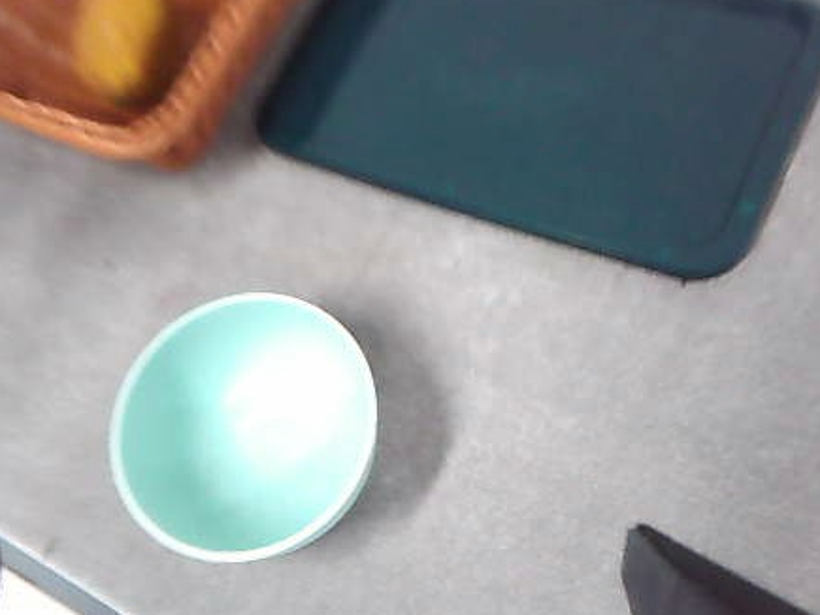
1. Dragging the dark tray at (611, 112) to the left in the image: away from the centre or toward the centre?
Toward the centre
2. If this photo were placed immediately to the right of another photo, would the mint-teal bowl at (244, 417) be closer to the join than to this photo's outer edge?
Yes
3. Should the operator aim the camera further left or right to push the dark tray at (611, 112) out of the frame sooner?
Left
